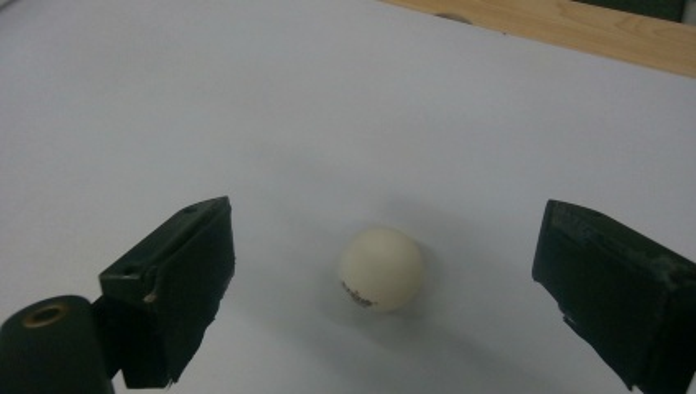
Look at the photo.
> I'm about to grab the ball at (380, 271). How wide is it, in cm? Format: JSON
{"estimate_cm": 3.7}
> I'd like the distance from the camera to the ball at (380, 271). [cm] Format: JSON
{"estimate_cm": 15.5}
